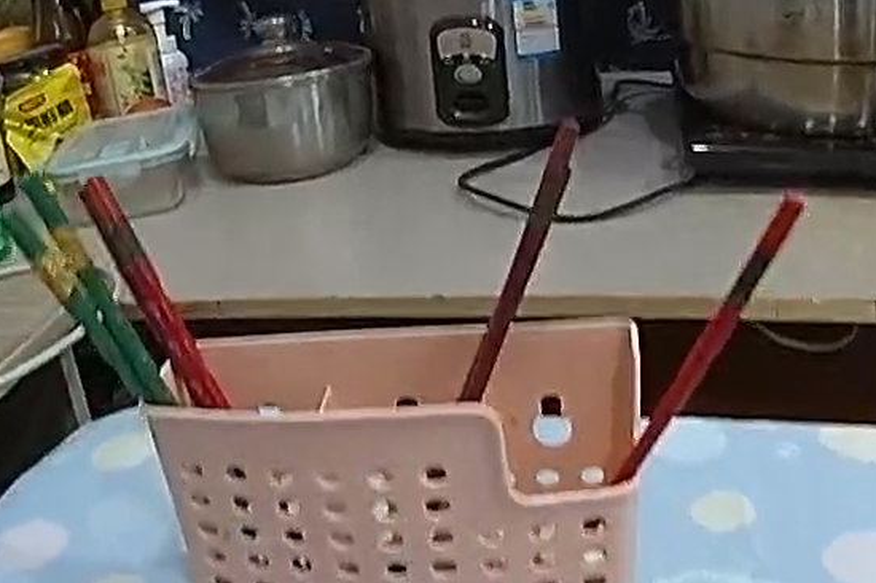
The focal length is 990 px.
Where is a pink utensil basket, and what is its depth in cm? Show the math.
Pixel: (344, 504)
Opposite edges: (181, 527), (636, 509)
Apparent size = sqrt((636 - 181)**2 + (527 - 509)**2) = 455 px
Physical size ~ 17.7 cm
Distance from the camera = focal length * physical size / apparent size = 990 * 17.7 / 455 = 38.5 cm
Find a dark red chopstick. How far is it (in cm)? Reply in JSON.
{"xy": [97, 195], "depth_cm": 38.6}
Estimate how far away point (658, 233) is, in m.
0.729
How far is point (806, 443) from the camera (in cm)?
51.9
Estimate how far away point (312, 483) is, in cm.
36.1
